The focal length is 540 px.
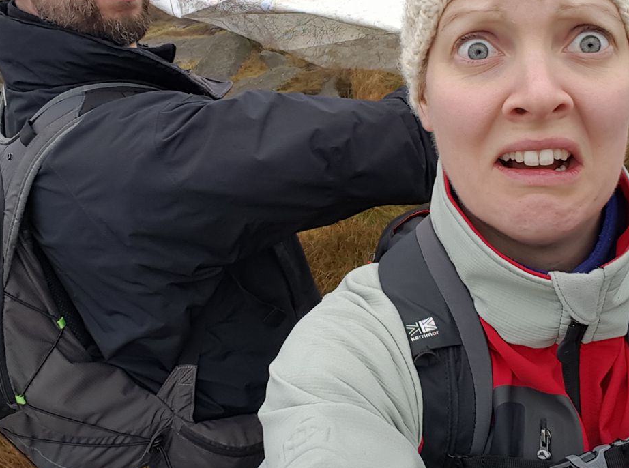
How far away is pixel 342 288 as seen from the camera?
3.90 ft

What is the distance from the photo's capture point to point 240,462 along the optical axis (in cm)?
171

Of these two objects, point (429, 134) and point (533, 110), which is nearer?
point (533, 110)

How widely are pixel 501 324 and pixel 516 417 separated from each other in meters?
0.17

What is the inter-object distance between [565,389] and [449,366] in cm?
23

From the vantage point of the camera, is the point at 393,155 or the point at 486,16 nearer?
the point at 486,16

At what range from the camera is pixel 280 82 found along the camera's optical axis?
860 centimetres

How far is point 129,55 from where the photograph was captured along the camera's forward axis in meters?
1.64

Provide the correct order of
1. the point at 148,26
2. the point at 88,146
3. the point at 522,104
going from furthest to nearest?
the point at 148,26 > the point at 88,146 > the point at 522,104

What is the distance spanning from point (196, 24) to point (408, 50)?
74.4 ft

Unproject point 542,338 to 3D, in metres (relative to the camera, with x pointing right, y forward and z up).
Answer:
(0.43, 1.02, -0.19)

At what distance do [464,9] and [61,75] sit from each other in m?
1.27

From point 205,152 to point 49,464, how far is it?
1.10 meters

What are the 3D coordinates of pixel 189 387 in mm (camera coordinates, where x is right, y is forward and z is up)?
(-378, 1664, -463)

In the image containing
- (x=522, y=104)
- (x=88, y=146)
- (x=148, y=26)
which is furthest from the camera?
(x=148, y=26)

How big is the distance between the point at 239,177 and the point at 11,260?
0.73m

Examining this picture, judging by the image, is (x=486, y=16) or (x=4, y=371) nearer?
(x=486, y=16)

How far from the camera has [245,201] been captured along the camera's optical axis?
4.52 feet

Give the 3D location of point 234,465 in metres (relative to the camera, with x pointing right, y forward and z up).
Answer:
(-0.25, 1.70, -0.71)

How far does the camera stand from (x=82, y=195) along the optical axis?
1.43m

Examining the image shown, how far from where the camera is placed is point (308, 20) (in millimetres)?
2599

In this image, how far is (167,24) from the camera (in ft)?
80.6

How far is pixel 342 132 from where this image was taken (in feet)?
4.58
